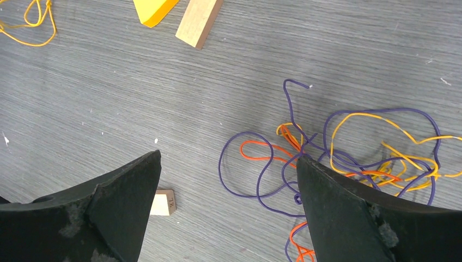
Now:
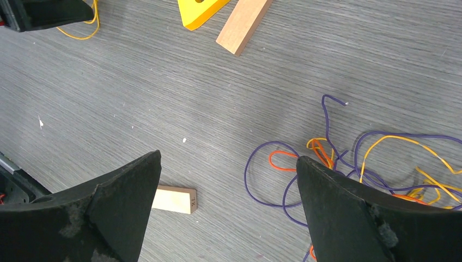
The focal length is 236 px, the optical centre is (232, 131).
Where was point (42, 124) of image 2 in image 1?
[7, 141]
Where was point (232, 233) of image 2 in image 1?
[214, 229]
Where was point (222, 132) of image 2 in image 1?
[192, 129]
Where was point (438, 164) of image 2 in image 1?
[403, 136]
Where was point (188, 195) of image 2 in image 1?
[165, 196]
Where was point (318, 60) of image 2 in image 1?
[279, 45]
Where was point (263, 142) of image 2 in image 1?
[234, 133]
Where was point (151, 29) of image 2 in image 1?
[110, 30]
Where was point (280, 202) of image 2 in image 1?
[256, 192]
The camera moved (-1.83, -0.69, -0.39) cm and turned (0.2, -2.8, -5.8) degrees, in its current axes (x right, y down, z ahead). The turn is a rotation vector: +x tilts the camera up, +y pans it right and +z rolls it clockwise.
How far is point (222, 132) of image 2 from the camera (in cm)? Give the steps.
Same point in image 1: (192, 129)
Lens distortion: small
With the camera's turn undone = (192, 129) rotated by (-0.2, 2.8, 5.8) degrees = (204, 126)
Shift in x = 204 - 222 = -18 px
Pixels from centre = 204 - 232 = -28 px
Depth = (focal length * move right - pixels from centre * move ahead) / shift = (236 * (-1.83) - (-28) * (-0.39)) / (-18) = (-431.88 - 10.92) / (-18) = -442.8 / (-18) = 24.6 cm
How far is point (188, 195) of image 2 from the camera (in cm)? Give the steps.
Same point in image 1: (165, 196)
Lens distortion: small
With the camera's turn undone = (165, 196) rotated by (-0.2, 2.8, 5.8) degrees = (171, 190)
Shift in x = 171 - 188 = -17 px
Pixels from centre = 171 - 232 = -61 px
Depth = (focal length * move right - pixels from centre * move ahead) / shift = (236 * (-1.83) - (-61) * (-0.39)) / (-17) = (-431.88 - 23.79) / (-17) = -455.67 / (-17) = 26.8 cm
